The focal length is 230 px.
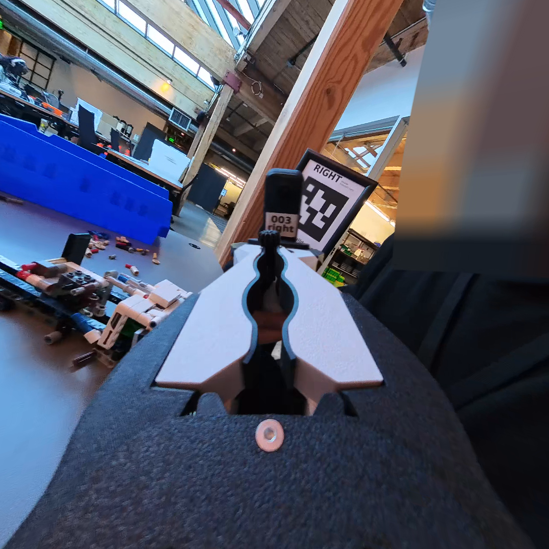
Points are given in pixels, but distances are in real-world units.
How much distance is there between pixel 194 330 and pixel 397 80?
3.442 meters

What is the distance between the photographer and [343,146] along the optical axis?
3.969 meters

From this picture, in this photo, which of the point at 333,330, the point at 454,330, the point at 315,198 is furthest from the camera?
the point at 315,198

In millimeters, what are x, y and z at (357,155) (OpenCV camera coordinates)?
(1452, -2089, 4076)

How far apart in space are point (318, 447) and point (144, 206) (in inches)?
19.86

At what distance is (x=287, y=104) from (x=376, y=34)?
370mm

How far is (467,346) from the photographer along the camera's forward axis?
0.730 feet

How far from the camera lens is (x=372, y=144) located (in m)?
3.981

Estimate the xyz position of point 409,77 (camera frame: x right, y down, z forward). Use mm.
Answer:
(1354, -1994, 2342)

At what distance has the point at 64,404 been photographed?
0.482 ft

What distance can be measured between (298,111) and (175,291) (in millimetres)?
878

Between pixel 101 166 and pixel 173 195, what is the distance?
2.890 m

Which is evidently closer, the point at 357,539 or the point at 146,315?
the point at 357,539

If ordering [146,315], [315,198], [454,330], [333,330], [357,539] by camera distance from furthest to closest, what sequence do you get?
[315,198]
[454,330]
[146,315]
[333,330]
[357,539]

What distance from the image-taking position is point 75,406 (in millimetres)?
149

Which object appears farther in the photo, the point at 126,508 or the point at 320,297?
the point at 320,297

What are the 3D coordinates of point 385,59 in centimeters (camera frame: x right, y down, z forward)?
(130.2, -252.4, 271.8)

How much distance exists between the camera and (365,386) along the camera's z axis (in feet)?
0.210

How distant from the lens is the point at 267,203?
0.273 meters

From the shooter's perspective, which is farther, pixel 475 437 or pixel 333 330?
pixel 475 437

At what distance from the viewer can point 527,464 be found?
0.160 meters

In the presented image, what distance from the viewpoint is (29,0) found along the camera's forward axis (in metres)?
4.217

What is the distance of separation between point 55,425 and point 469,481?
0.637 feet
